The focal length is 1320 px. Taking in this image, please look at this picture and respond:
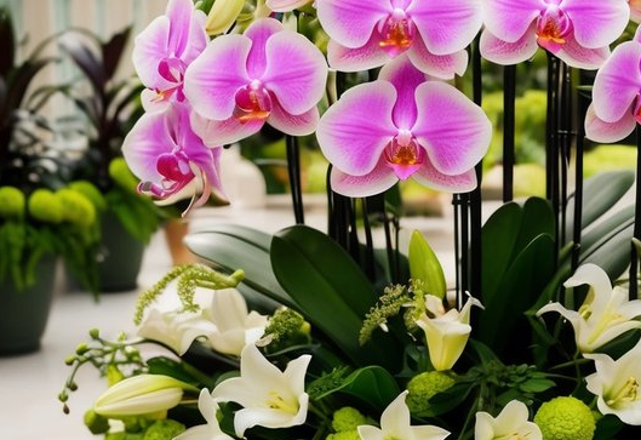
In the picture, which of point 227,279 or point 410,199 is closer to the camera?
point 227,279

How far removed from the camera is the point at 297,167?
1387 mm

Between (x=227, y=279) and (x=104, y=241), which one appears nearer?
(x=227, y=279)

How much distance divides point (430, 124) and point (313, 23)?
0.76 ft

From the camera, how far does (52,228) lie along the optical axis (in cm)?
527

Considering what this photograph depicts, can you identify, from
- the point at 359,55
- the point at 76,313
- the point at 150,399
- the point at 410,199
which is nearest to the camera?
the point at 359,55

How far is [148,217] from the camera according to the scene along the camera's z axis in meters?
6.33

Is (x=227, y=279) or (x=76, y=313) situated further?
(x=76, y=313)

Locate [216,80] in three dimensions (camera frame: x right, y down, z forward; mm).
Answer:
(-92, -125, 1191)

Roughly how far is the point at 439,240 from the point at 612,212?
6.51m

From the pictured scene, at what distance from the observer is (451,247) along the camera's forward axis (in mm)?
7717

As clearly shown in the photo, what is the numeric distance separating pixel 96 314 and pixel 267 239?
4.91 m

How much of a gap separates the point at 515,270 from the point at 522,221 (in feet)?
0.22

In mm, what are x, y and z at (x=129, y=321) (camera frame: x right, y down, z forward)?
(-869, 465, 6130)

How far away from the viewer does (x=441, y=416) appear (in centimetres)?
128

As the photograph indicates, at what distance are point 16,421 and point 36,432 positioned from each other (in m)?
0.17

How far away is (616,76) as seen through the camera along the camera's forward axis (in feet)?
3.81

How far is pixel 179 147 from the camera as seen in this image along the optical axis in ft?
4.23

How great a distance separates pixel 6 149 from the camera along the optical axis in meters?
5.43

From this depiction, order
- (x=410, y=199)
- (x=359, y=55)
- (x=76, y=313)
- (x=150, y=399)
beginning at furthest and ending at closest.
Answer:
(x=410, y=199), (x=76, y=313), (x=150, y=399), (x=359, y=55)

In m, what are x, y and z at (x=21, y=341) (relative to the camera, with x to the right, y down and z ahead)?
(-1.20, 0.49, 5.46)

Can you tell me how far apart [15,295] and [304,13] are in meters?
4.31

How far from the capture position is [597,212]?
155 cm
